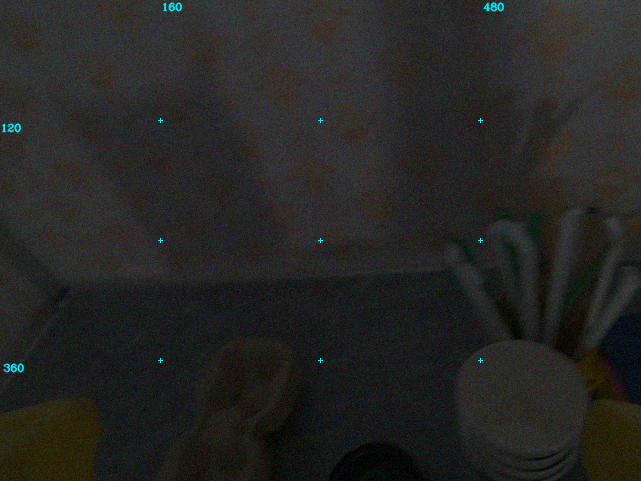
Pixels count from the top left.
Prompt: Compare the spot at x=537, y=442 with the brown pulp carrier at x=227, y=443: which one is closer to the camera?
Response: spot at x=537, y=442

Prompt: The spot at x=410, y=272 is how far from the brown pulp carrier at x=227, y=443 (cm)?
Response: 32.5

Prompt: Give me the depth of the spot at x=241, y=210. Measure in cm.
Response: 69.5

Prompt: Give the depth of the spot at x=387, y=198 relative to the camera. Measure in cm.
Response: 62.5

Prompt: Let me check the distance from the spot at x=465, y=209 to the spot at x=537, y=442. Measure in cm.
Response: 35.0

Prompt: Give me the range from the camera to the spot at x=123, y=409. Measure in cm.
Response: 64.7

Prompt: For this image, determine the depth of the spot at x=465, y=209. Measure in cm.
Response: 61.0

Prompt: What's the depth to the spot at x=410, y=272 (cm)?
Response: 66.5

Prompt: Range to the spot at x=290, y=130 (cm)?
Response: 58.4

